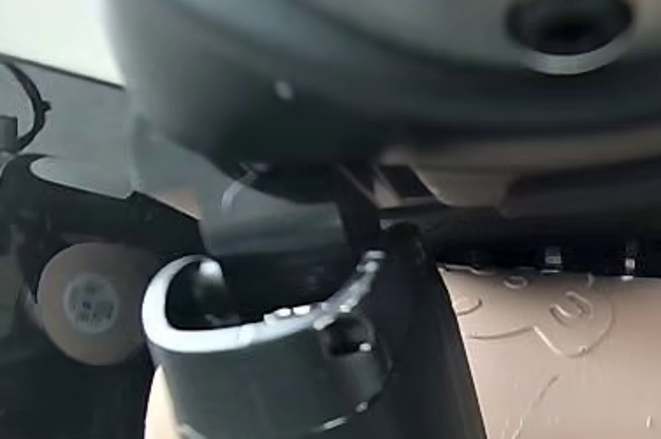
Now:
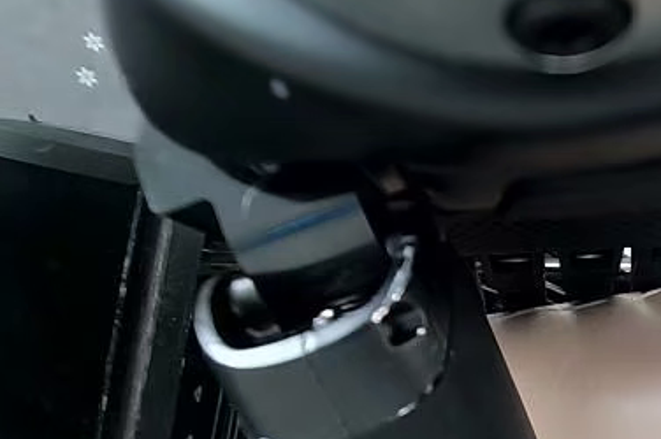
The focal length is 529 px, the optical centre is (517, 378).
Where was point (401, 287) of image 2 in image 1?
moved
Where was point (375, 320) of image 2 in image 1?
moved
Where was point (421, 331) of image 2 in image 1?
moved
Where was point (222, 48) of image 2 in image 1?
on the gripper
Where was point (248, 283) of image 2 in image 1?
on the gripper
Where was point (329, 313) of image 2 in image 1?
moved
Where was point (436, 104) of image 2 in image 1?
on the gripper
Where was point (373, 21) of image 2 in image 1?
on the gripper
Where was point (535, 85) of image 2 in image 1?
on the gripper
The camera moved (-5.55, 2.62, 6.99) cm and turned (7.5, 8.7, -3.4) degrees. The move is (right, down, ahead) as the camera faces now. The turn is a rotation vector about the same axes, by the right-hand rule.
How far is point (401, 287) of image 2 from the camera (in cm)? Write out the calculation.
In image 1: it moved, so can't triangulate
Depth: about 5.5 cm
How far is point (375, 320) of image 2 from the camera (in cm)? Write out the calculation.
In image 1: it moved, so can't triangulate
Depth: about 5.4 cm
